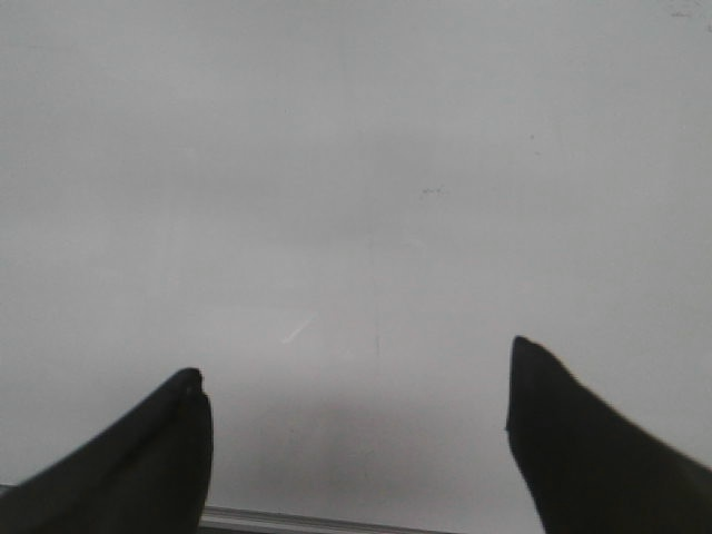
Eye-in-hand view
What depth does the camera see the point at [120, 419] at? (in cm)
Depth: 9.1 cm.
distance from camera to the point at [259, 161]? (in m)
I'd say 0.275 m.
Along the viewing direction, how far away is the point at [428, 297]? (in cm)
Maybe 30.2 cm.
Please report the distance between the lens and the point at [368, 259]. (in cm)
29.4 cm.
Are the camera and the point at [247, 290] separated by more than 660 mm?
No
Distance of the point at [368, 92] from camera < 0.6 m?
Yes
